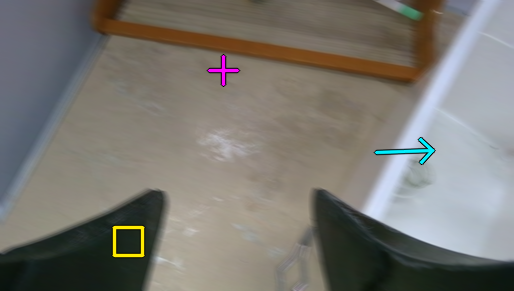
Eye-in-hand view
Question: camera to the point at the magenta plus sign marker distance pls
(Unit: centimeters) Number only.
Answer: 41.9

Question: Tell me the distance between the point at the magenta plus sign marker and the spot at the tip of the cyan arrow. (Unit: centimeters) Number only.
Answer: 31.9

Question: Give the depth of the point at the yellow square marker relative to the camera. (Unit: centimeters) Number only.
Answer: 10.2

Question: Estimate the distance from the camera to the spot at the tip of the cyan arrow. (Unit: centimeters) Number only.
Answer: 40.9

